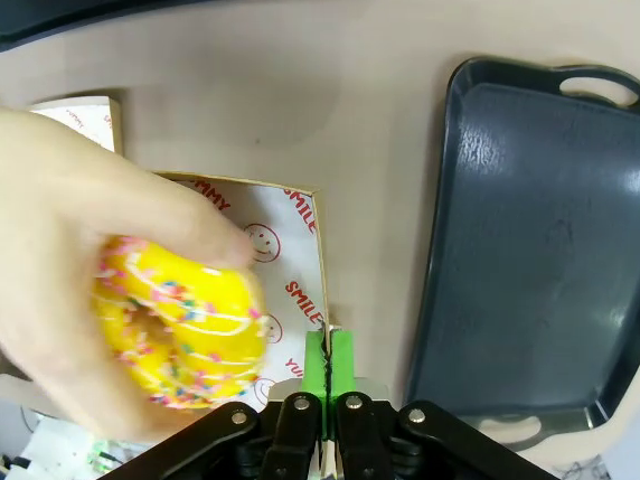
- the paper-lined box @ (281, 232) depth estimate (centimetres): 15.1
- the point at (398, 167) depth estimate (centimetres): 32.7
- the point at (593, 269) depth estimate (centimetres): 33.9
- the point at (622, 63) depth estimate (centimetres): 26.8
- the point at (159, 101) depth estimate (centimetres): 32.1
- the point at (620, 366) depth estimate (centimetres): 37.3
